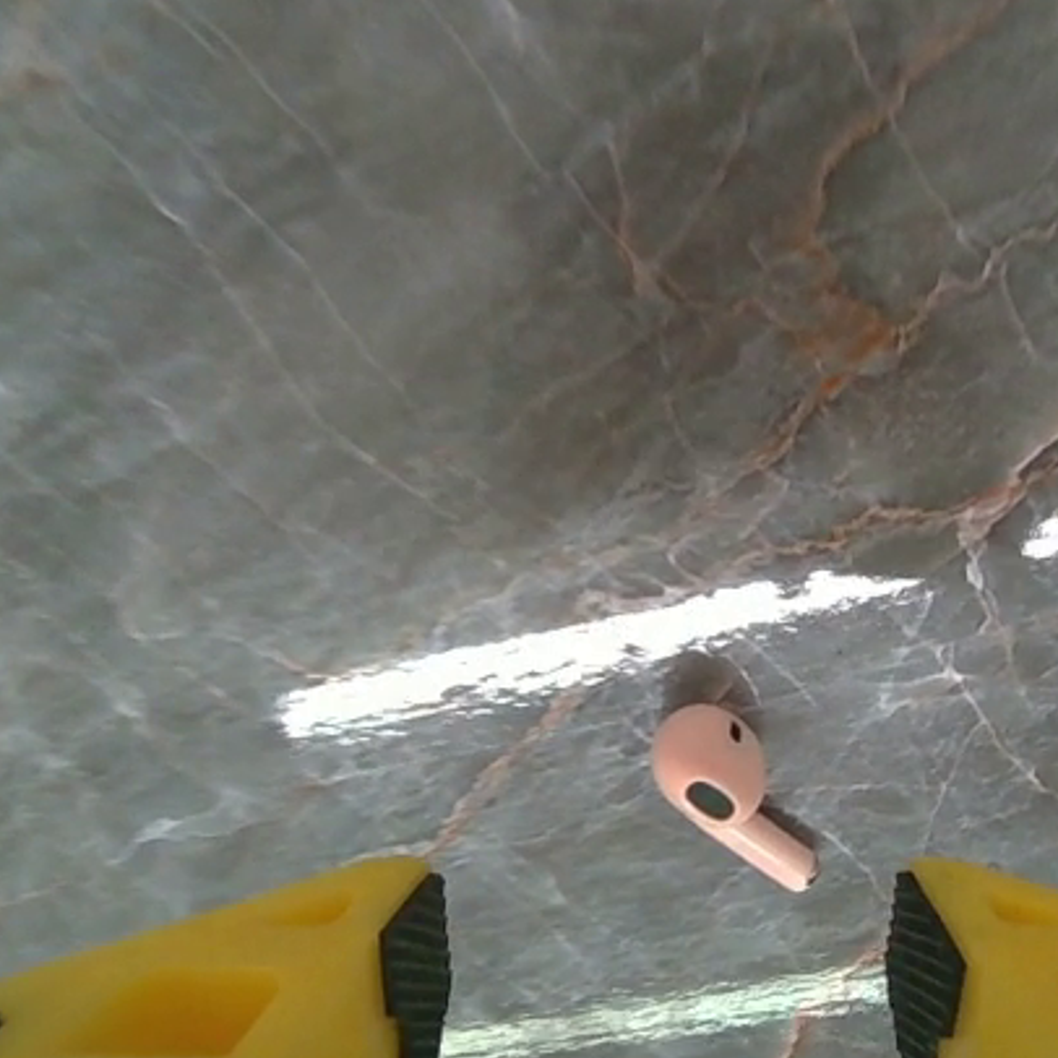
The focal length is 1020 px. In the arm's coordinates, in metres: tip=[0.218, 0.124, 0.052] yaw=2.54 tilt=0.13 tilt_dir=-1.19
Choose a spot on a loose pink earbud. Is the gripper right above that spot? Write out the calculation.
Loose pink earbud: at (728, 796)
Spot straight below the gripper: (701, 691)
Offset right in the picture: about 0.004 m
Offset up in the picture: about -0.008 m
Picture right, in the arm's axes = (cos(yaw), sin(yaw)) = (cos(2.54), sin(2.54)) = (-0.824, 0.566)
Picture up, in the arm's axes = (-sin(yaw), cos(yaw)) = (-0.566, -0.824)
Move = offset right * picture right + offset up * picture up = 0.004 * (-0.824, 0.566) + (-0.008) * (-0.566, -0.824) = (0.001, 0.009) m
New position = tip + move = (0.218, 0.124) + (0.001, 0.009) = (0.219, 0.133) m
Length of the move = sqrt(0.001^2 + 0.009^2) = 0.009 m
Lined up (within 0.02 m)? 0.009 < 0.02, so yes
